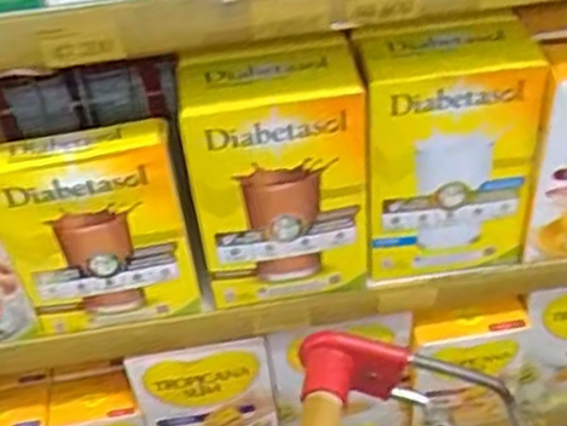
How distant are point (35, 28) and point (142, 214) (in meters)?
0.174

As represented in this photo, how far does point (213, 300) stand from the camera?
2.386 ft

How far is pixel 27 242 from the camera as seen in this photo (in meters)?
0.657

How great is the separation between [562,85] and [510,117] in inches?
1.85

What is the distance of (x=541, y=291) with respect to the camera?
30.24 inches

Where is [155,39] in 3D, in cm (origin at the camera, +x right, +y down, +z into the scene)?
(-8.3, -11.2, 54.5)

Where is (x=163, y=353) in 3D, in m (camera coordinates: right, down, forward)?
(-0.108, 0.128, 0.754)

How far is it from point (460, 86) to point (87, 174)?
0.946 feet

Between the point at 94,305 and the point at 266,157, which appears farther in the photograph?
the point at 94,305

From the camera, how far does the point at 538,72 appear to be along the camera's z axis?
0.630 meters

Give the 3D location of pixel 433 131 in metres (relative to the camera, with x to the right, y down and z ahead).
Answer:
(0.118, -0.064, 0.650)

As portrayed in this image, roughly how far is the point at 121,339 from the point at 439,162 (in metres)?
0.316

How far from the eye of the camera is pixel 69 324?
2.359 feet

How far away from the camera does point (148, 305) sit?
718mm

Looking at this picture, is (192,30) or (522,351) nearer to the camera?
(192,30)

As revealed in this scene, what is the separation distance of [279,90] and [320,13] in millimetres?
80

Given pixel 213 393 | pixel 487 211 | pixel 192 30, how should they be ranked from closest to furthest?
pixel 192 30 → pixel 487 211 → pixel 213 393

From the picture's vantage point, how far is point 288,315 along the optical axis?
745 millimetres

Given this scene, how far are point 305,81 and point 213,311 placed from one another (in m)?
0.229

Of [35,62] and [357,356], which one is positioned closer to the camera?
[35,62]

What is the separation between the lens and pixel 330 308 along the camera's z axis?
0.748 m

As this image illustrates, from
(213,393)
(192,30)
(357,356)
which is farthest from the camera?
(213,393)

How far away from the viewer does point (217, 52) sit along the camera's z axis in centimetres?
66.2
